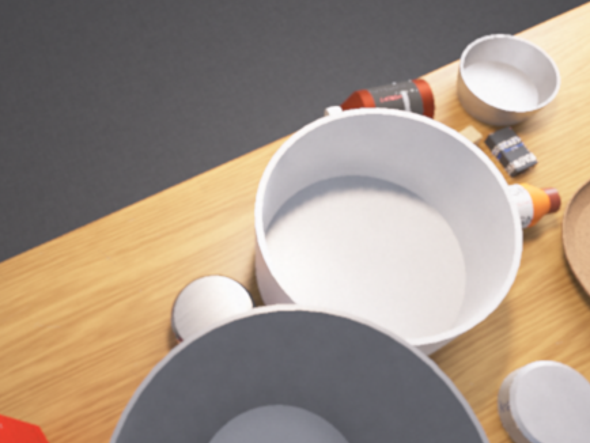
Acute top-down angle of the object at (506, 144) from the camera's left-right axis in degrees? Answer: 63
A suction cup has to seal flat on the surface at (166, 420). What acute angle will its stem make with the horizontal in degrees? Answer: 8
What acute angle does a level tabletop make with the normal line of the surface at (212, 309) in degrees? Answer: 90
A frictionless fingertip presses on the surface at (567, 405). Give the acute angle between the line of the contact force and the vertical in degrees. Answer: 0
